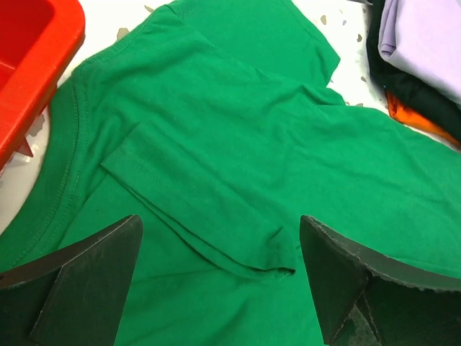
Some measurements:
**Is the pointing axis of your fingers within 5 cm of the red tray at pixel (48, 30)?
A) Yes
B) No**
B

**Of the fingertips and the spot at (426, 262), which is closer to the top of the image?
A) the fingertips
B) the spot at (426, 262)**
A

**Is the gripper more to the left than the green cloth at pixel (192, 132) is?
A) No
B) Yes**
A

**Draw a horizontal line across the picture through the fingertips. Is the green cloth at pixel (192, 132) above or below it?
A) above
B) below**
A

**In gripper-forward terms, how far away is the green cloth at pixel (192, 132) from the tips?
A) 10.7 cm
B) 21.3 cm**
A

